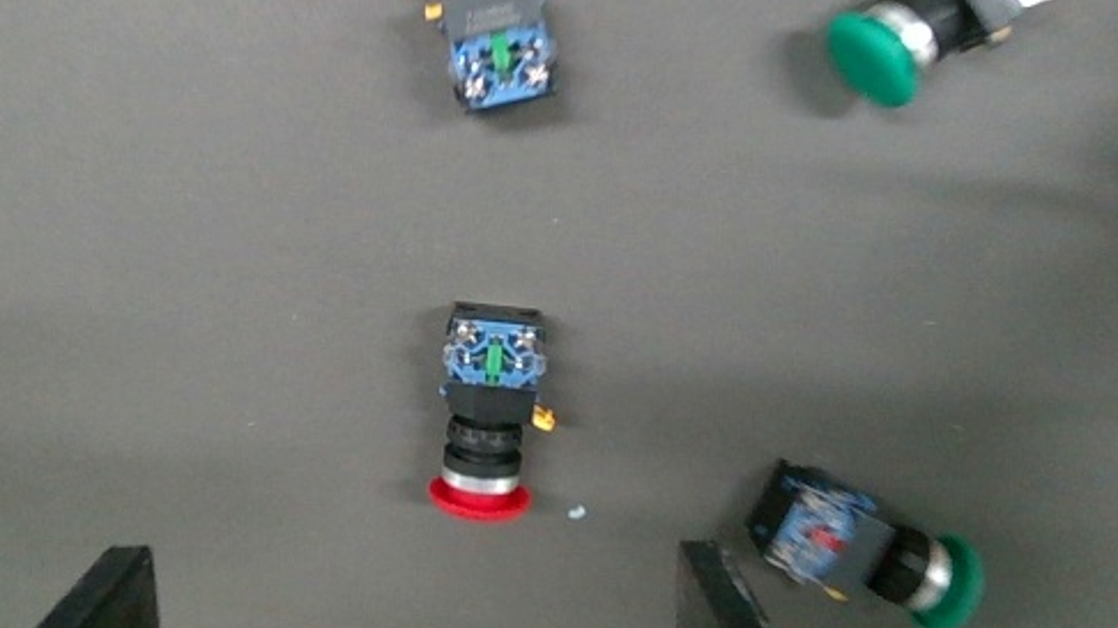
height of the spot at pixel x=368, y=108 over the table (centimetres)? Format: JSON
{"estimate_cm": 0.0}
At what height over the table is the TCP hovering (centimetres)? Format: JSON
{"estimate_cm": 18.4}
